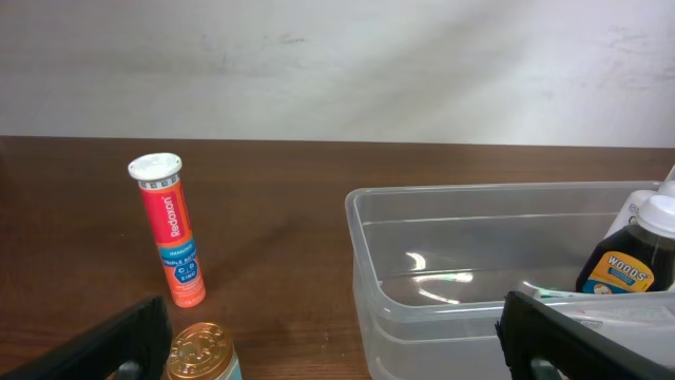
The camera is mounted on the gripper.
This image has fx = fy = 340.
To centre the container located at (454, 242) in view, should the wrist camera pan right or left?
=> right
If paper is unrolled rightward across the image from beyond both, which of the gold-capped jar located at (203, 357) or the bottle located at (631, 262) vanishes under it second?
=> the bottle
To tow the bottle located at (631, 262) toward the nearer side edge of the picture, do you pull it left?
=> no
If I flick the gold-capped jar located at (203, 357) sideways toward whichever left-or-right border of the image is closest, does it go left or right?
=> left
